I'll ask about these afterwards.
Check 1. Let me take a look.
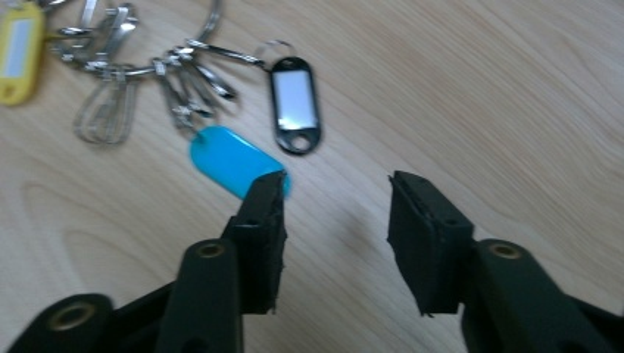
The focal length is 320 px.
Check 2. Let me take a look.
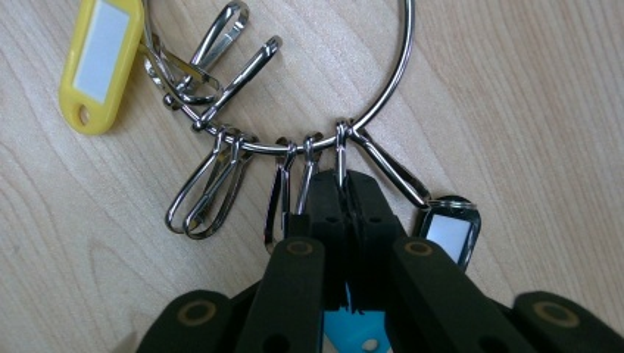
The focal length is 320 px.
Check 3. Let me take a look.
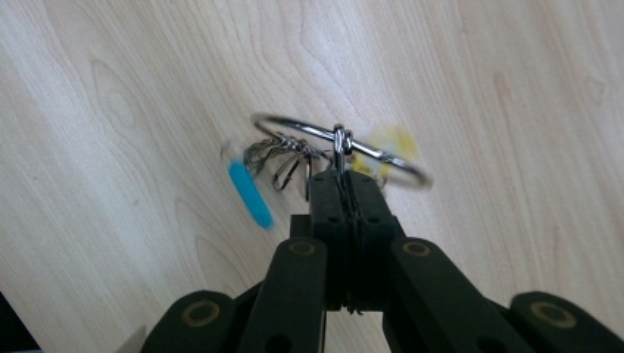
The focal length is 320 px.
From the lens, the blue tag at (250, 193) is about 208 mm away.
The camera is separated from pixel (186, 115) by 199 mm.
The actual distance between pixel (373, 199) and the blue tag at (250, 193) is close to 129 mm.
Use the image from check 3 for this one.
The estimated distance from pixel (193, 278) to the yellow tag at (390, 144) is 159 mm.
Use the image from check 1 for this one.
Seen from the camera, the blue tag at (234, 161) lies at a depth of 139 mm.
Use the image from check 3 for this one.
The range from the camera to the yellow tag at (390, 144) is 210 mm.
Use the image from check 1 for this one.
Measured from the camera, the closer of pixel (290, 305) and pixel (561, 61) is pixel (290, 305).
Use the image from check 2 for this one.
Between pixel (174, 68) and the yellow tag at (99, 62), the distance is 21 mm.
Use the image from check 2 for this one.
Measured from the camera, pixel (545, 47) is 105 mm away.
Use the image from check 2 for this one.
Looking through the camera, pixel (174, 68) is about 101 mm away.
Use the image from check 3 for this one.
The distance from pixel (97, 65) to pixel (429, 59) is 204 mm.
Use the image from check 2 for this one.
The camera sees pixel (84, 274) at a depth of 109 mm.
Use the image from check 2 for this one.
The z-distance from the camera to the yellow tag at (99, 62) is 95 mm.
